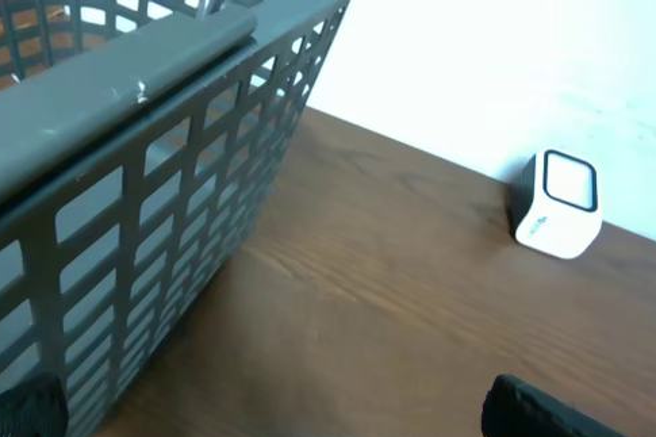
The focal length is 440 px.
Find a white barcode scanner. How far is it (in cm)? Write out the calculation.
Location: (556, 210)
Edges: (555, 150), (555, 256)
Apparent span = 256 - 150 = 106 px
Actual span ≈ 13.6 cm
Depth = focal length * actual span / apparent span = 440 * 13.6 / 106 = 56.5 cm
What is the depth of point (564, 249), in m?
0.541
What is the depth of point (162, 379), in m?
0.326
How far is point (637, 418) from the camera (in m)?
0.412
